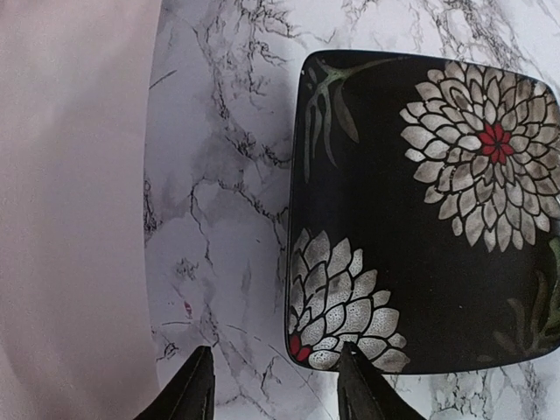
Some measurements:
1. For point (476, 186) and point (254, 73), which is farther from the camera?
point (254, 73)
2. how far away is point (476, 186) from point (254, 73)
[millimeters] Roughly is fine.
171 mm
3. I'd like the distance from the camera to point (475, 239). [millimeters] Roughly is fine.
157 mm
4. Estimate how far from the lens point (206, 12) is. [millimeters] Roughly is fine.
222 mm
5. Depth of point (514, 126) from the viewer in millimeters? Roughly is fine.
157 mm
6. Determine whether point (151, 111) is located at a distance greater than 100 mm from the camera. Write 1 for yes and 0 for no.
1
